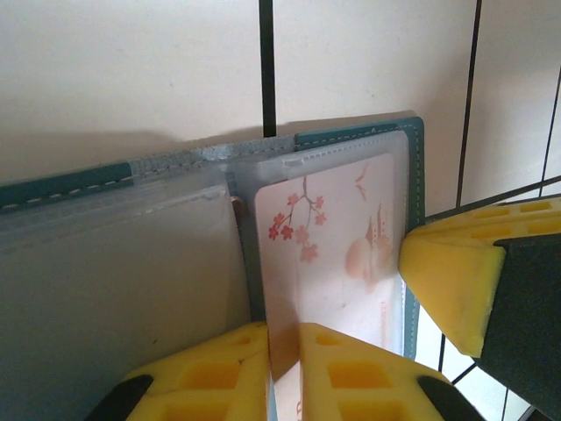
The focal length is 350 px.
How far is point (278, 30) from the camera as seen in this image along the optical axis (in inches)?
3.31

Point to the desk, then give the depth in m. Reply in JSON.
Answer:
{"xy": [131, 71], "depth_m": 0.067}

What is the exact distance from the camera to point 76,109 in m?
0.063

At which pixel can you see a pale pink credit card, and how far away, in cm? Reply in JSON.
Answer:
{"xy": [330, 254], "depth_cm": 9.9}

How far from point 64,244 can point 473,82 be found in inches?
6.09

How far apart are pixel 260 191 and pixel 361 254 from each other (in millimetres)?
46

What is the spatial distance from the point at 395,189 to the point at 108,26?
0.306 feet

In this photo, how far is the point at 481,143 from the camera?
155 mm

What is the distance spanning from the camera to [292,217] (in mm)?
88

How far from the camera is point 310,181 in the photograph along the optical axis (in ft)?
0.296

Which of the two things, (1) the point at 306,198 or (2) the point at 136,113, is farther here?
(1) the point at 306,198

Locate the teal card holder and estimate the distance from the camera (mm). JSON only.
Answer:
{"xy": [414, 175], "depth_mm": 126}

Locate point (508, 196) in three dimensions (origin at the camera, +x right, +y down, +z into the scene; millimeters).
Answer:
(123, -9, 184)

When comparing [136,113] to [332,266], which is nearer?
[136,113]

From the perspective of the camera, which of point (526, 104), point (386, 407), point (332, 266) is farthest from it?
point (526, 104)

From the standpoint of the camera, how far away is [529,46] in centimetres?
16.4

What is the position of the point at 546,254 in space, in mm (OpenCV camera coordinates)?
(60, 9, 77)

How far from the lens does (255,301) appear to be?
0.088 metres

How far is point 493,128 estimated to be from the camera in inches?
6.24

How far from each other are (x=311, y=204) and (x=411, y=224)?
0.184 feet
